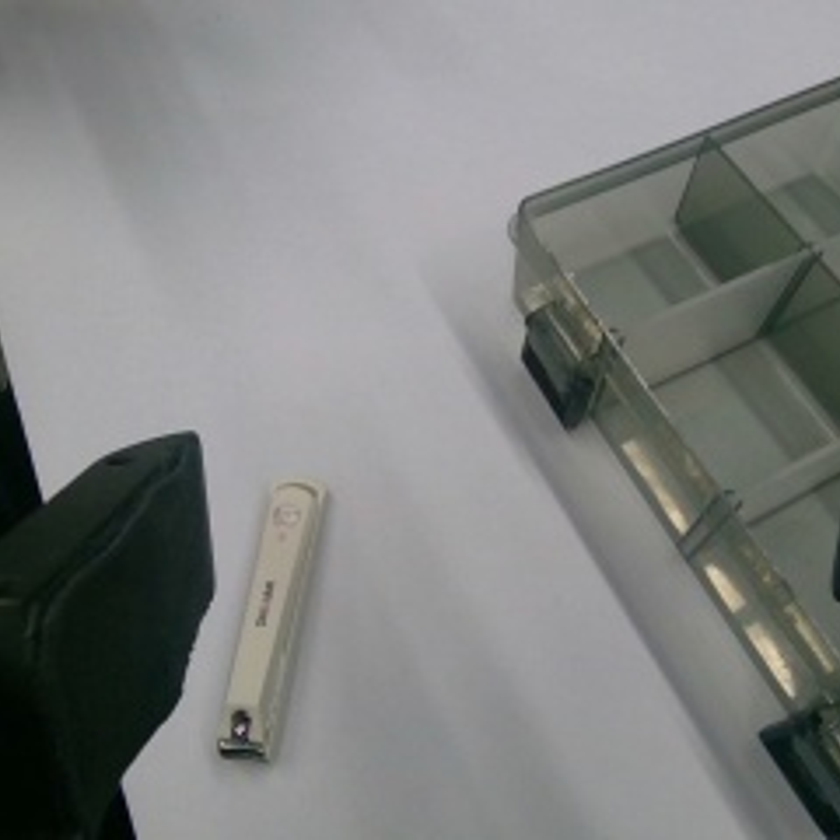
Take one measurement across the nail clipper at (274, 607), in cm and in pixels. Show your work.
Actual size ≈ 6.8 cm
Edge pixels: (245, 755), (300, 480)
Apparent size = sqrt((300 - 245)^2 + (755 - 480)^2) = 280 px
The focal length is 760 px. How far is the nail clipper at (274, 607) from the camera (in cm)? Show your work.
Distance from the camera = focal length * actual size / apparent size = 760 * 6.8 / 280 = 18.5 cm
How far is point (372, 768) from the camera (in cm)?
18.0
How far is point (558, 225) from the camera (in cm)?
22.0
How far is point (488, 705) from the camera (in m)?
0.187
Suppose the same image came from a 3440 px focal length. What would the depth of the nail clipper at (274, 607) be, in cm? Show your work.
Distance from the camera = focal length * actual size / apparent size = 3440 * 6.8 / 280 = 83.5 cm
